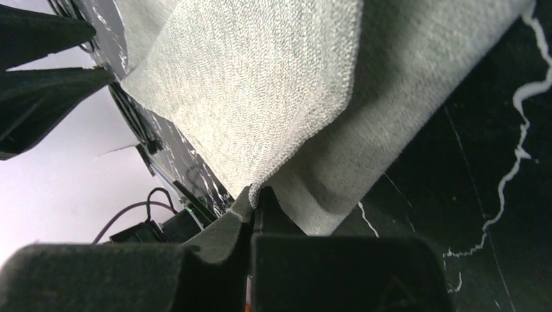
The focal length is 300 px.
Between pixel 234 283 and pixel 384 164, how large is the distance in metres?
0.077

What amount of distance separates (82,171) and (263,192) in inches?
25.42

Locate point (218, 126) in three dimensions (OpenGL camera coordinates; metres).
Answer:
(-0.039, 0.020, -0.205)

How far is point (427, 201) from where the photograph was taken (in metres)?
0.112

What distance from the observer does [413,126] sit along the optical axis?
9.5 cm

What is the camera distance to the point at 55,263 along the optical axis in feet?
0.105

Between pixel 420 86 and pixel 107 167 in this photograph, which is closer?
pixel 420 86

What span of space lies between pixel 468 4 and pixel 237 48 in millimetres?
100

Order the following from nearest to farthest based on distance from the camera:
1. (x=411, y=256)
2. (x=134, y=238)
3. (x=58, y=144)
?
(x=411, y=256), (x=134, y=238), (x=58, y=144)

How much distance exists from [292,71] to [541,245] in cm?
9.7

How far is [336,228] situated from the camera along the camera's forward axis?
174 millimetres

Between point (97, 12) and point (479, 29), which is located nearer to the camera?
point (479, 29)

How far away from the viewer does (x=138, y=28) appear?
0.809 feet

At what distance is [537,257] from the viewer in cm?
9.0

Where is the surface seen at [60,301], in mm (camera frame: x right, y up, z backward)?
(-21, -15, -29)

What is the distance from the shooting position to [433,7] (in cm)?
7.3

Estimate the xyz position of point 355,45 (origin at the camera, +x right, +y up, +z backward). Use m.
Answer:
(0.023, 0.032, -0.087)

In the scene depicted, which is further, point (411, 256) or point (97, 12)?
point (97, 12)

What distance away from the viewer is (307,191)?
0.160 metres

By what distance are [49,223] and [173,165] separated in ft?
1.205

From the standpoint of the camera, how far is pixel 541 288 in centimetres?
9.4

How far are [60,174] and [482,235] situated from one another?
719 millimetres

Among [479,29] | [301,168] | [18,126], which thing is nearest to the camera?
[479,29]
